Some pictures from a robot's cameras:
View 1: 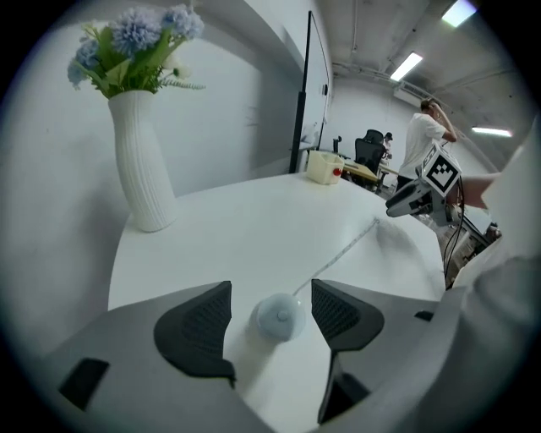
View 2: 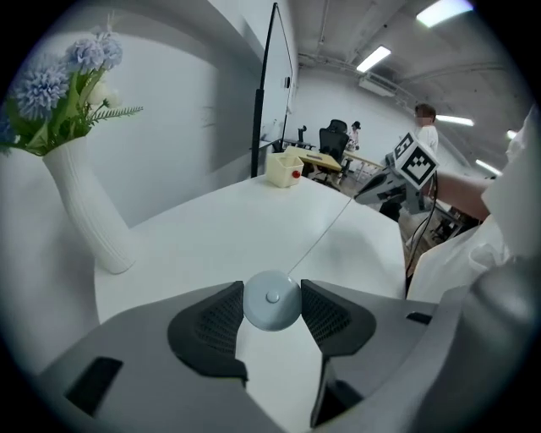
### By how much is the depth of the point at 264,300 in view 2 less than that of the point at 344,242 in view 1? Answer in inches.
5.3 inches

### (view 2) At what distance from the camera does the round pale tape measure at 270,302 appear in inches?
3.3 inches

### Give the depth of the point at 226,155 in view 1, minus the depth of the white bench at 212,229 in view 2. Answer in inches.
13.6 inches

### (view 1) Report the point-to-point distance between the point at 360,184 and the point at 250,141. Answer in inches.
73.2 inches

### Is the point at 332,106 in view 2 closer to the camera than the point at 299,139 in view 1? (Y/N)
N

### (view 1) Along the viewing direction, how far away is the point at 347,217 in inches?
11.4 inches

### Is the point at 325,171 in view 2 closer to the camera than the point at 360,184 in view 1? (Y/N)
N

